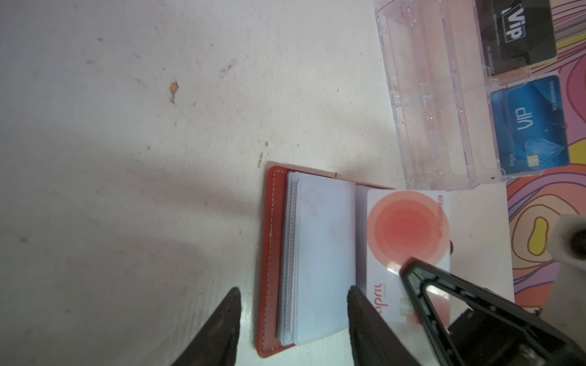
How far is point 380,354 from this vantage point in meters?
0.06

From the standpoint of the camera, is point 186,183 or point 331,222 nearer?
point 186,183

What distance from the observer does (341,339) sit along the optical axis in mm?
166

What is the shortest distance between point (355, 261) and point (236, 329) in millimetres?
104

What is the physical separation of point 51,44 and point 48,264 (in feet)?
0.26

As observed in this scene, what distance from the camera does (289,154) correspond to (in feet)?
0.48

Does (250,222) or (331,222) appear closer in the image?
(250,222)

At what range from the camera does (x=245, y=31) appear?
133mm

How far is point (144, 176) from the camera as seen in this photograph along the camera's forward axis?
98 millimetres

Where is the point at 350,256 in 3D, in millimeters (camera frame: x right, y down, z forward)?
(44, 52, 159)

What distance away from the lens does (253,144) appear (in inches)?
5.16

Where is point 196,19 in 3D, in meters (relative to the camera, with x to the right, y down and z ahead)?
(-0.054, -0.085, 0.116)

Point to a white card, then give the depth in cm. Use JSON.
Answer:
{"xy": [407, 230], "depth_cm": 15.0}

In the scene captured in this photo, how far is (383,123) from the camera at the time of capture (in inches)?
8.70

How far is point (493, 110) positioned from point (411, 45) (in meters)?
0.11

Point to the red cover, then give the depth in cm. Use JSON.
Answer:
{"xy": [268, 273], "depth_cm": 12.8}

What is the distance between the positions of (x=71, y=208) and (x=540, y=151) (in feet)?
1.24

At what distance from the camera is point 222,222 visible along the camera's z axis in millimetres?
118

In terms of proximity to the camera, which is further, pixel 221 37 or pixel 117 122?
pixel 221 37
